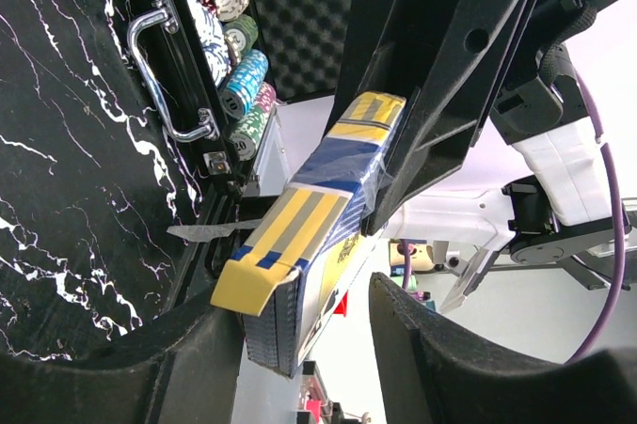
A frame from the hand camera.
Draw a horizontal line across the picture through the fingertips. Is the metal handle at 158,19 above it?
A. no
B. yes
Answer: B. yes
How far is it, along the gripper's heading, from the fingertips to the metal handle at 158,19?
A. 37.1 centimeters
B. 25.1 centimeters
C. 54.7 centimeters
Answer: B. 25.1 centimeters
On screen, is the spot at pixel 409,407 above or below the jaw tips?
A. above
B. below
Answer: B. below
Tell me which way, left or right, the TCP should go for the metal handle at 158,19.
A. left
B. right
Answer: A. left
